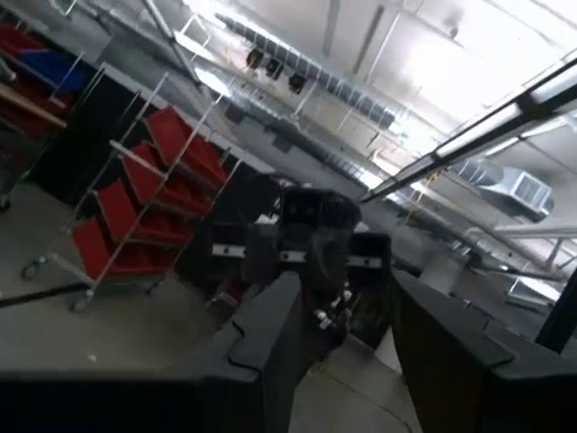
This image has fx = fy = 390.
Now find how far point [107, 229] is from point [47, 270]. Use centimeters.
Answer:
51.7 centimeters
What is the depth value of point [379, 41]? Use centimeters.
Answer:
330.9 centimeters
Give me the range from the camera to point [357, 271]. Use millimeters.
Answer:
399 millimeters
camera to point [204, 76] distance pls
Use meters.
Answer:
4.928 meters
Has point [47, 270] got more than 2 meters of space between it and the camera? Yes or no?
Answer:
yes
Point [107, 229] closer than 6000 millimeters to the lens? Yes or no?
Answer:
yes
